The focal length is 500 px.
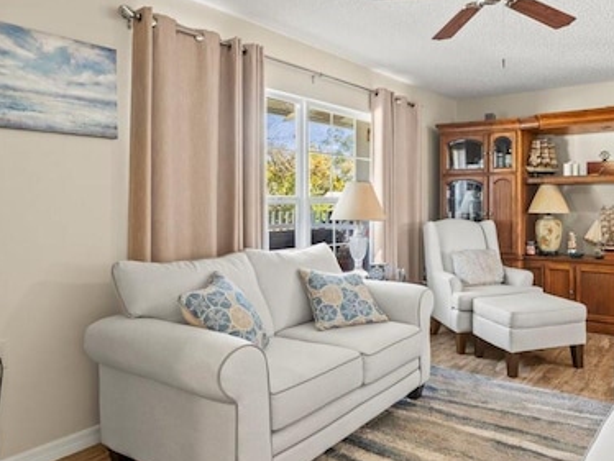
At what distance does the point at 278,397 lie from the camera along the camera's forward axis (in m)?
2.05

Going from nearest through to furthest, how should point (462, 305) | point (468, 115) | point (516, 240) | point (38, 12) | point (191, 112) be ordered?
1. point (38, 12)
2. point (191, 112)
3. point (462, 305)
4. point (516, 240)
5. point (468, 115)

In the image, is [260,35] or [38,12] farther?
[260,35]

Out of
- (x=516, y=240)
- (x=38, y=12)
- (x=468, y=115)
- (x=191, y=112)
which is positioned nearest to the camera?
(x=38, y=12)

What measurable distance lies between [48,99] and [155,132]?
1.63 feet

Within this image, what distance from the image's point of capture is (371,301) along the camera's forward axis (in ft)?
9.93

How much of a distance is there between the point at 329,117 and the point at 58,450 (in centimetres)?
276

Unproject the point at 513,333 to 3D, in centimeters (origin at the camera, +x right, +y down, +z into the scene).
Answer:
(143, 71, 329)

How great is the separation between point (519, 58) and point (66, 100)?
3.23m

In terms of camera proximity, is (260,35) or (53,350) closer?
(53,350)

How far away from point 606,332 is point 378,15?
11.4ft

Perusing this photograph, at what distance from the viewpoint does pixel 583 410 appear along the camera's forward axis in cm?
270

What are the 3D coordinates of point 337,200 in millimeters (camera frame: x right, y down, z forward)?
(262, -243, 3952)

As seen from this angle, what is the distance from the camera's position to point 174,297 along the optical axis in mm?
2510

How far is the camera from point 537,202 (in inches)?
181

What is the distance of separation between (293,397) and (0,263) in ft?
4.67

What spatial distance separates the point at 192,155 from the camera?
298 cm

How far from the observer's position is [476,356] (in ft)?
12.4

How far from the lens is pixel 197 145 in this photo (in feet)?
9.79

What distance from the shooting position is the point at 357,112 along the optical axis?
4260mm

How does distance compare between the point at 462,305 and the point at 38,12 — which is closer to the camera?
the point at 38,12

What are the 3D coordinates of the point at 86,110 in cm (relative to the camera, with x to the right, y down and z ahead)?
(-106, -60, 264)

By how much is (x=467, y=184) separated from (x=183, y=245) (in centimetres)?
320
